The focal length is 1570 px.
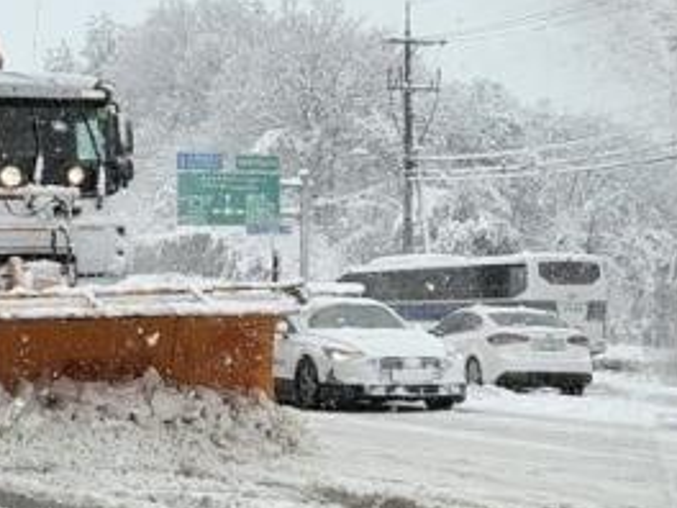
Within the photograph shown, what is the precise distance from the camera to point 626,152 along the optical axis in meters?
9.33

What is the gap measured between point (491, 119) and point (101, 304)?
19131 millimetres

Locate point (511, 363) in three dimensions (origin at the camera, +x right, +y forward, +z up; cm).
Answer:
(258, 2387, -164)

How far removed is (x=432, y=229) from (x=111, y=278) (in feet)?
105

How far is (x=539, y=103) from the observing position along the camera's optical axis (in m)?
9.31

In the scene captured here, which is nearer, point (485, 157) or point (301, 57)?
point (485, 157)

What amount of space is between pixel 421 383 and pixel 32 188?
25.8ft

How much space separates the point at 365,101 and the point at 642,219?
38.3m

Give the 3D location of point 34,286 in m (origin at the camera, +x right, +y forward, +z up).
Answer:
(-2.09, 10.64, -0.22)

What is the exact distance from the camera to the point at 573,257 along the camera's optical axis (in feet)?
97.0

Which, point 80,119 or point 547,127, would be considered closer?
point 80,119

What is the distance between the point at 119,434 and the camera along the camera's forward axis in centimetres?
1011

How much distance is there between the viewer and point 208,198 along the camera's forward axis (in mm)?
42767

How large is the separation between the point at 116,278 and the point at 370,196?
38.9 meters

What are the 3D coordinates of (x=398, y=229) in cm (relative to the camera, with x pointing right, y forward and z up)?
(183, 4868, 75)

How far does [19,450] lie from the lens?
9.70 m

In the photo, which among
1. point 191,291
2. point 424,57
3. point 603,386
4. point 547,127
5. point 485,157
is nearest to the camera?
point 191,291

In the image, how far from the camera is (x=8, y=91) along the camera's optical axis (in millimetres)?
11559

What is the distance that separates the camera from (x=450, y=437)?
1378 cm

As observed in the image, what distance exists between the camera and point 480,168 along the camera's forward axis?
3523 cm

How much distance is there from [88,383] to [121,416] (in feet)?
1.34

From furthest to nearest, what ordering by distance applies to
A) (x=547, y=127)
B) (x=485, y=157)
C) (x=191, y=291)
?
1. (x=485, y=157)
2. (x=547, y=127)
3. (x=191, y=291)

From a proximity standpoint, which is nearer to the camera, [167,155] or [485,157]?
[485,157]
